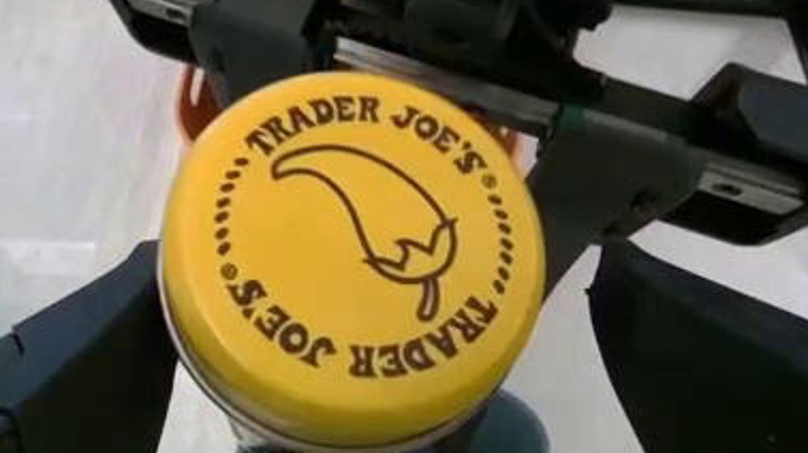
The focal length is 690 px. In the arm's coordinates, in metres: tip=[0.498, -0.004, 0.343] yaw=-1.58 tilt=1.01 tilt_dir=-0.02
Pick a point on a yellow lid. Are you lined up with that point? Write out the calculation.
Yellow lid: at (351, 246)
Going straight down, the gripper lands at: (386, 279)
Gap right in the picture: about -0.007 m
Gap up in the picture: about -0.010 m (measured in the arm's xy plane; from this camera angle, the point appears above the landing spot)
Picture right, in the arm's axes = (cos(yaw), sin(yaw)) = (cos(-1.58), sin(-1.58)) = (-0.009, -1.000)
Picture up, in the arm's axes = (-sin(yaw), cos(yaw)) = (1.000, -0.009)
Move = gap right * picture right + gap up * picture up = -0.007 * (-0.009, -1.000) + (-0.010) * (1.000, -0.009) = (-0.010, 0.007) m
Target = tip + move = (0.498, -0.004) + (-0.010, 0.007) = (0.488, 0.003) m
Length of the move = sqrt((-0.010)^2 + 0.007^2) = 0.012 m
Lined up (within 0.02 m)? 0.012 < 0.02, so yes
